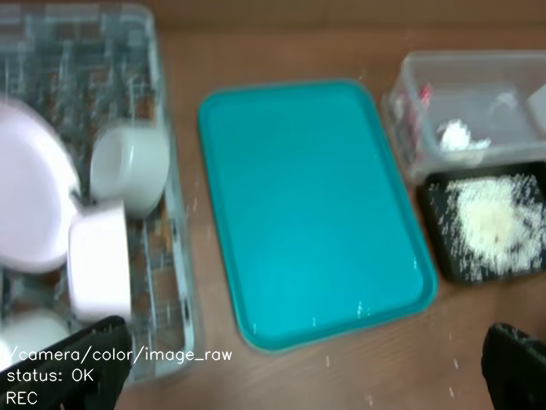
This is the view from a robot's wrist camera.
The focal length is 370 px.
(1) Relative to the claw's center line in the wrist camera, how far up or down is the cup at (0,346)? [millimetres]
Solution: 192 mm down
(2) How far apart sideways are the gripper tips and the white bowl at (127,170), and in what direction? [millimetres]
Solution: 206 mm to the left
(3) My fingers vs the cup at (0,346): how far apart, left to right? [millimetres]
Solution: 282 mm to the left
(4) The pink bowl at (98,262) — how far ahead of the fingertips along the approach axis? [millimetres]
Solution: About 209 mm
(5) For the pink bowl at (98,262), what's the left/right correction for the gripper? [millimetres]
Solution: 193 mm to the left
